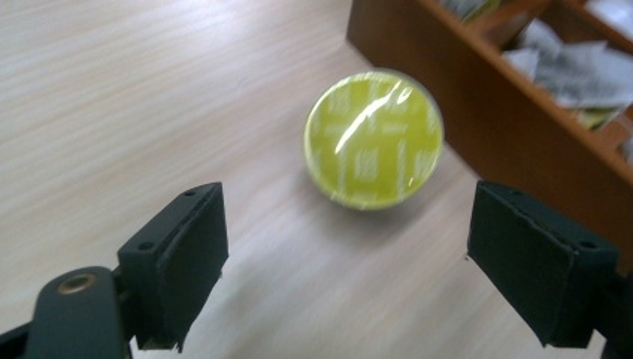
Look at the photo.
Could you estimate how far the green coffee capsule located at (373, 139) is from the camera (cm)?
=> Roughly 12.7 cm from the viewpoint.
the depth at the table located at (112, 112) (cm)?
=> That's 16.1 cm.
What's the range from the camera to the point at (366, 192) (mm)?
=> The point at (366, 192) sits about 124 mm away.
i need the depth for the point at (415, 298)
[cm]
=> 14.2 cm.
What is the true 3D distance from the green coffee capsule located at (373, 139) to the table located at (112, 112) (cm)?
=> They're about 13.1 cm apart.
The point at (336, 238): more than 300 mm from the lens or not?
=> no
